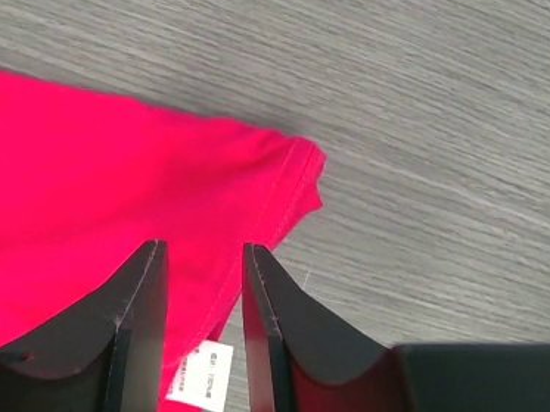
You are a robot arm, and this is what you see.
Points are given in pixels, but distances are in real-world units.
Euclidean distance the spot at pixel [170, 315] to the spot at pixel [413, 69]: 14.0 cm
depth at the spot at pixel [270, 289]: 10.9 cm
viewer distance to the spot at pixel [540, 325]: 26.8 cm
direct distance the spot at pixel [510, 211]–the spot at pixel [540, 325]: 5.4 cm
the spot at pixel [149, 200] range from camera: 21.8 cm
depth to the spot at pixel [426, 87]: 24.4 cm
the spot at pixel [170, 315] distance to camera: 22.2 cm
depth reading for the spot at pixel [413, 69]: 24.2 cm
